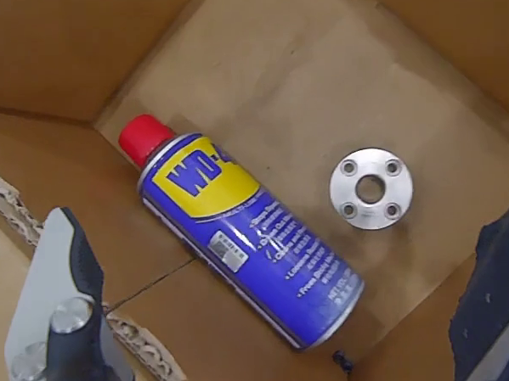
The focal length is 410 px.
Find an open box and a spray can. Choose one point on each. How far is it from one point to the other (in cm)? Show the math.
Open box: at (41, 36), depth: about 23.7 cm
Spray can: at (247, 232), depth: about 25.6 cm
Offset across the image: about 17.1 cm
Depth offset = 25.6 - 23.7 = 1.9 cm
Total distance = sqrt(offset across the image^2 + depth offset^2) = sqrt(17.1^2 + 1.9^2) = 17.2 cm
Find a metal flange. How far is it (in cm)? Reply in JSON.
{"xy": [369, 188], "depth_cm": 29.2}
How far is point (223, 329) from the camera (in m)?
0.23
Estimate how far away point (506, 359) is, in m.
0.07
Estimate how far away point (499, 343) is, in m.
0.08
